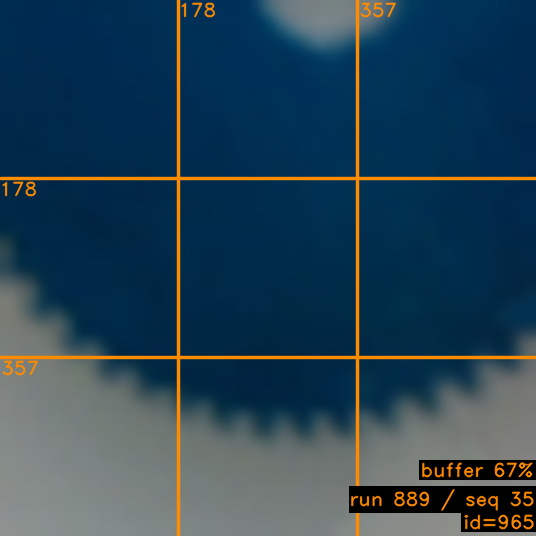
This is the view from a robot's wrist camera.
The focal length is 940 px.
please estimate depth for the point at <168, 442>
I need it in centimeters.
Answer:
approximately 33.5 centimetres
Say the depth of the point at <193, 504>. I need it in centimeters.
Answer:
approximately 34.5 centimetres
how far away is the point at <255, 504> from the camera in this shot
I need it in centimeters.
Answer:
approximately 34.8 centimetres
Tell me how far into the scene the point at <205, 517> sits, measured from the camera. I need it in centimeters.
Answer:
approximately 34.7 centimetres
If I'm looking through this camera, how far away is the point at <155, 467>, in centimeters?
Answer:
approximately 33.8 centimetres
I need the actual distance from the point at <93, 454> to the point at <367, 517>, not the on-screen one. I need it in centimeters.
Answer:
approximately 10.8 centimetres
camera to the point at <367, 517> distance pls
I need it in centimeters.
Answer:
approximately 35.6 centimetres
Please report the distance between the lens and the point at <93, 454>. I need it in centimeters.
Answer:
approximately 33.3 centimetres
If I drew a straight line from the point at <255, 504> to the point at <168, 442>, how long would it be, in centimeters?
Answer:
approximately 4.2 centimetres
